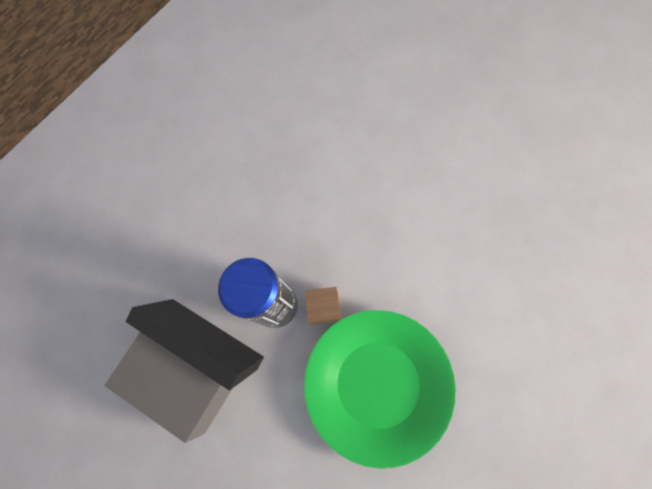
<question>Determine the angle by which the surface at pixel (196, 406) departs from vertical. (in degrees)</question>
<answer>90 deg</answer>
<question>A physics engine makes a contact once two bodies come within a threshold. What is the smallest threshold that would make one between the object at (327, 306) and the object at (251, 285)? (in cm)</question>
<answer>1.3 centimeters</answer>
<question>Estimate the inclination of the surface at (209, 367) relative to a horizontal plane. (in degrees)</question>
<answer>16 deg</answer>
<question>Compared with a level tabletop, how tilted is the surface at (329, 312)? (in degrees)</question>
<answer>0 deg</answer>
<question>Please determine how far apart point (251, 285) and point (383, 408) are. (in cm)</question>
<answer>20.7 centimeters</answer>
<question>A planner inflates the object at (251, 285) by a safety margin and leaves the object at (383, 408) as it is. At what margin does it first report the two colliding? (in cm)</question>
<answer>4.0 centimeters</answer>
